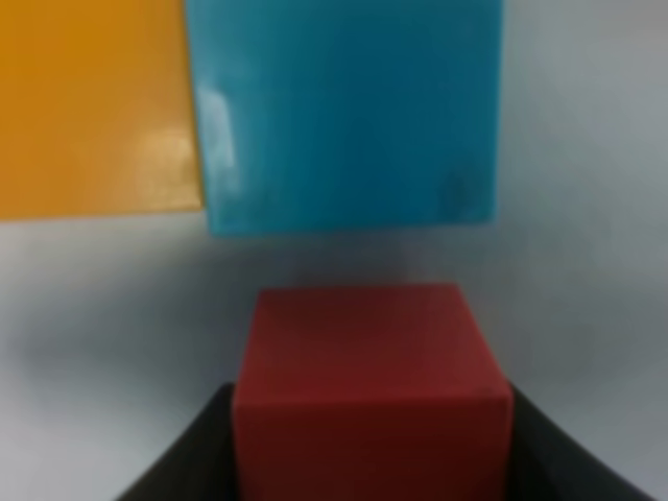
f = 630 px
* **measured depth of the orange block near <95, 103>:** 10 cm.
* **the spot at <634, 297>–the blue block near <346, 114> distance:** 8 cm.
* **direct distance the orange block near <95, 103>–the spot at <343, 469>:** 7 cm.
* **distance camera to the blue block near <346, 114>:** 9 cm.
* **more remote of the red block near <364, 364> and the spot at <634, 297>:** The spot at <634, 297>.
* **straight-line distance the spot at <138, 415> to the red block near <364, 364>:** 4 cm.
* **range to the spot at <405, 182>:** 9 cm.
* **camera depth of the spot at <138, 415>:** 10 cm.
